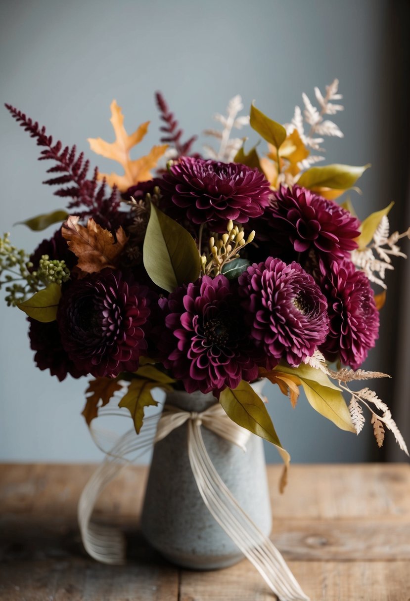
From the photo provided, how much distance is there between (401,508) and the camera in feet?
2.72

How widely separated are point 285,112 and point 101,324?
0.80 m

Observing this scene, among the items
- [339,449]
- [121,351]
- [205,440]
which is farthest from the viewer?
[339,449]

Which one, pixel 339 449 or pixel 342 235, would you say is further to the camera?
pixel 339 449

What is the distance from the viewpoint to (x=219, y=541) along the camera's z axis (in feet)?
2.10

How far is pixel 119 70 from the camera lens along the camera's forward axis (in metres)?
1.12

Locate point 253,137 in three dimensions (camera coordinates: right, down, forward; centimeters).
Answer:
(10, -33, 115)

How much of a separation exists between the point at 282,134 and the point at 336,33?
0.64m

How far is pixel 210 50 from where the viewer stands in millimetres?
1117

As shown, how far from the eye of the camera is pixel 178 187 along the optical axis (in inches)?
20.3

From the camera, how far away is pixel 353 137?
1159mm

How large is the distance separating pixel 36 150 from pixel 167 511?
0.80 metres

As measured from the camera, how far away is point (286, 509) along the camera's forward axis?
0.83 metres

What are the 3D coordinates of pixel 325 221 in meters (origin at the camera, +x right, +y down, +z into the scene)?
(0.11, -0.07, 0.53)

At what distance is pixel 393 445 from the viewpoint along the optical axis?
128 cm

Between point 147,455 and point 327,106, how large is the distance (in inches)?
35.4

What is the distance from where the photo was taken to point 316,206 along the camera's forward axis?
55 centimetres

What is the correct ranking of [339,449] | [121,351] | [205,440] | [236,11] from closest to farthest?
1. [121,351]
2. [205,440]
3. [236,11]
4. [339,449]

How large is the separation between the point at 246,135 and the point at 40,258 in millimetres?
657

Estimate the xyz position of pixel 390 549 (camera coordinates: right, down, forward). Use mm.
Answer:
(237, 318, 731)

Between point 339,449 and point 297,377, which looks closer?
point 297,377

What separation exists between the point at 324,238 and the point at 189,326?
16 cm

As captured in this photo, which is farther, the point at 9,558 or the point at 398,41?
the point at 398,41
